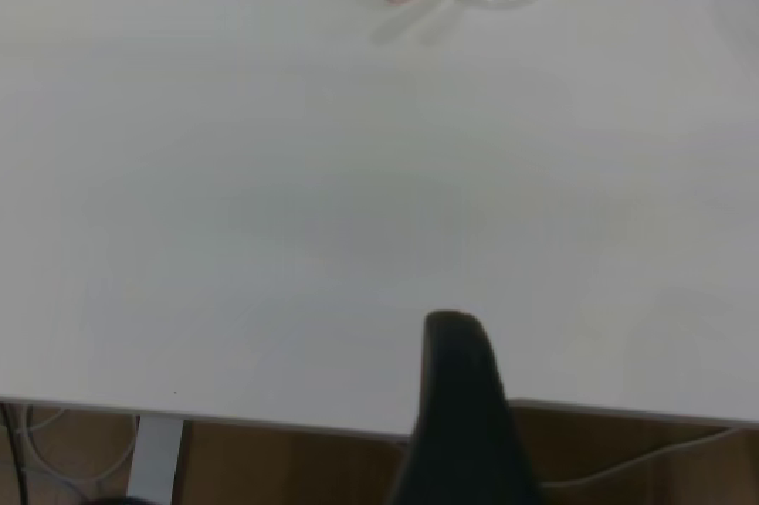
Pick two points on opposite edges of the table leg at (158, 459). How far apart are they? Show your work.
Physical size ≈ 7.2 cm
Opposite edges: (134, 455), (176, 462)
Size in the image = √((176 − 134)² + (462 − 455)²) = 43 px
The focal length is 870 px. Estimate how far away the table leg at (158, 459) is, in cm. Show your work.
Depth = focal length × physical size ÷ size in the image = 870 × 7.2 ÷ 43 = 145.7 cm
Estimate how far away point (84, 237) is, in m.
0.501
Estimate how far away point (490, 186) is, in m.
0.512
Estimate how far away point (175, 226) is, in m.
0.503
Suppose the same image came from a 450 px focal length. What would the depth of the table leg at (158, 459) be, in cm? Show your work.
Depth = focal length × physical size ÷ size in the image = 450 × 7.2 ÷ 43 = 75.3 cm
